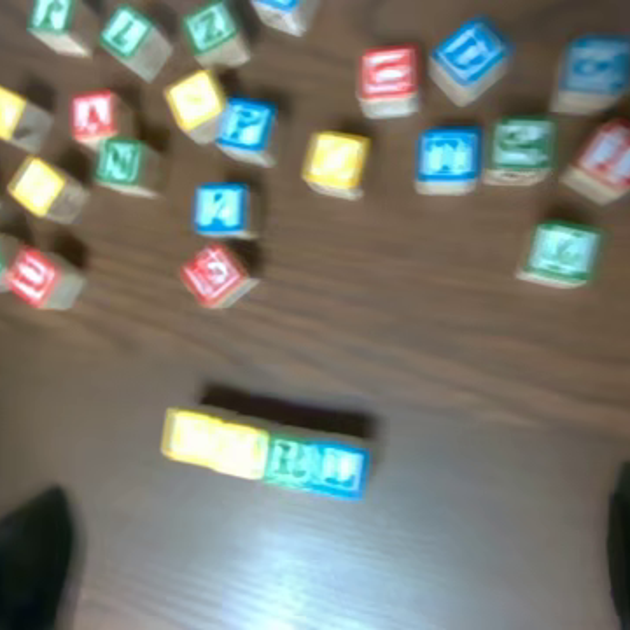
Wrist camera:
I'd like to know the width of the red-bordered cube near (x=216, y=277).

It measures about 35 mm.

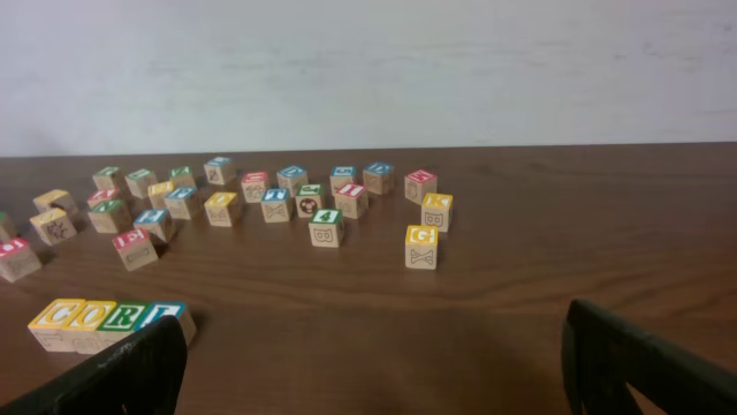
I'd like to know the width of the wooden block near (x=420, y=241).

It measures about 30 mm.

